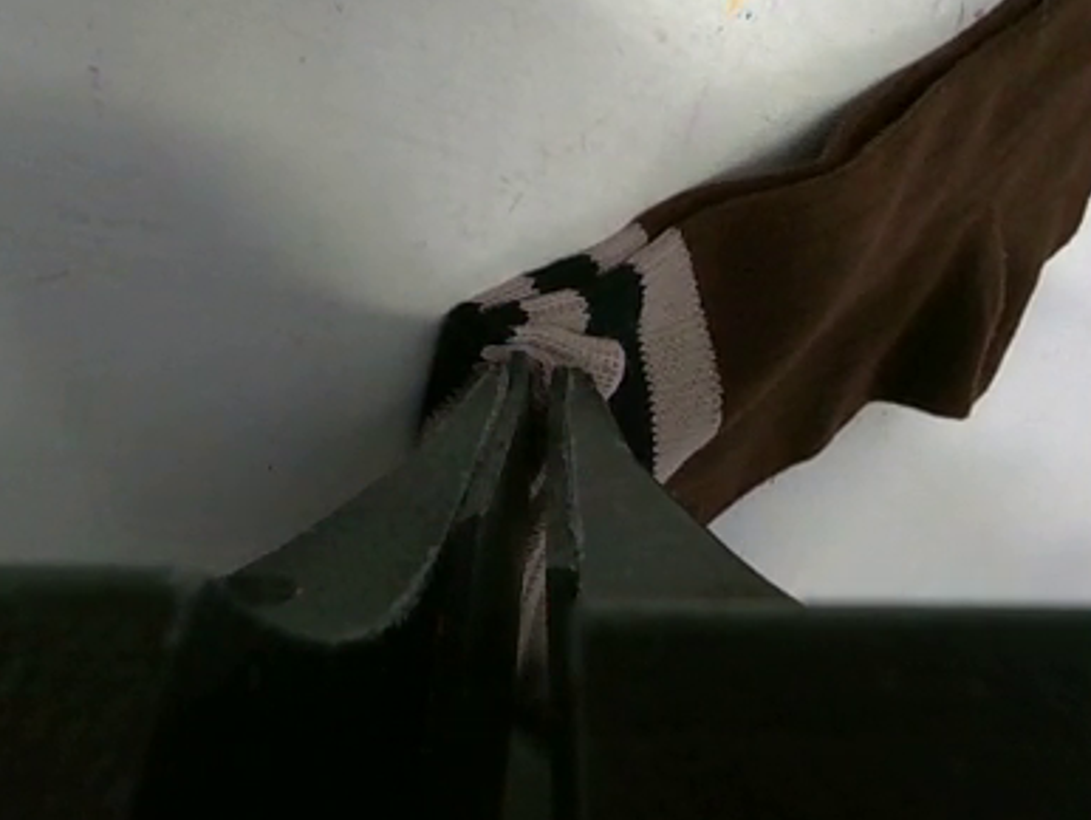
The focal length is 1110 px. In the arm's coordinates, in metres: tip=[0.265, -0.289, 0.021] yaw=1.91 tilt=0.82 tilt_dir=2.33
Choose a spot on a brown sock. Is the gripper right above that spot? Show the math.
Brown sock: pixel (770, 303)
Spot straight below the gripper: (501, 359)
Gap right in the image: about 0.054 m
Gap up in the image: about -0.014 m, ignoring height (the point only appears above the landing spot because of the viewpoint)
Image right, in the arm's axes = (cos(yaw), sin(yaw)) = (cos(1.91), sin(1.91)) = (-0.333, 0.943)
Image up, in the arm's axes = (-sin(yaw), cos(yaw)) = (-0.943, -0.333)
Move = gap right * image right + gap up * image up = 0.054 * (-0.333, 0.943) + (-0.014) * (-0.943, -0.333) = (-0.005, 0.056) m
New position = tip + move = (0.265, -0.289) + (-0.005, 0.056) = (0.260, -0.233) m
Length of the move = sqrt((-0.005)^2 + 0.056^2) = 0.056 m
Lined up (within 0.02 m)? 0.056 >= 0.02, so no
